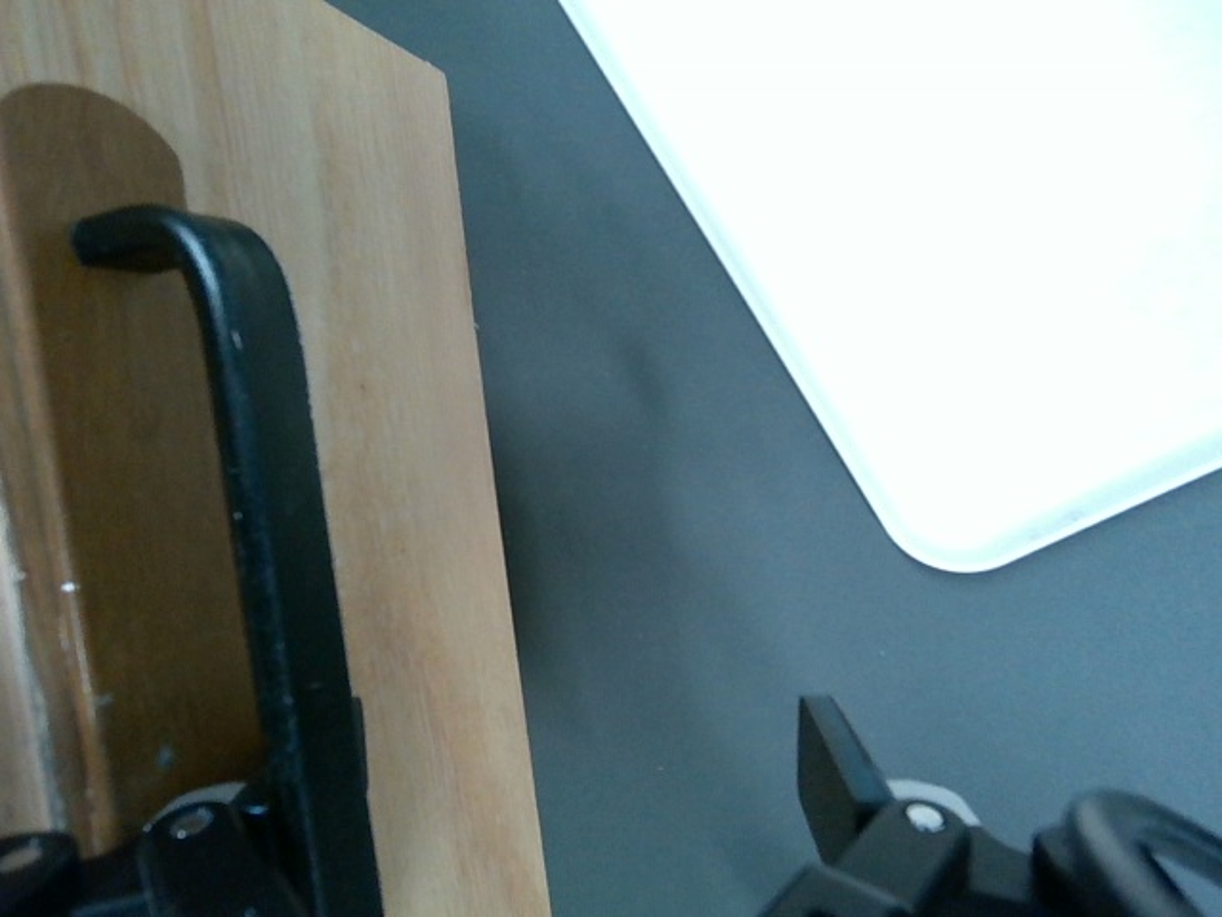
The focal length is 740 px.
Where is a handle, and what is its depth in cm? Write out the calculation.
Pixel: (235, 281)
Opposite edges: (160, 207), (368, 815)
Size in pixels = √((368 - 160)² + (815 - 207)²) = 643 px
Physical size ≈ 9.7 cm
Distance = focal length × physical size / size in pixels = 740 × 9.7 / 643 = 11.2 cm
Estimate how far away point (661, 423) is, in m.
0.377
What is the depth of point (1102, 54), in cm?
27.9
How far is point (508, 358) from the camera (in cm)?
40.9
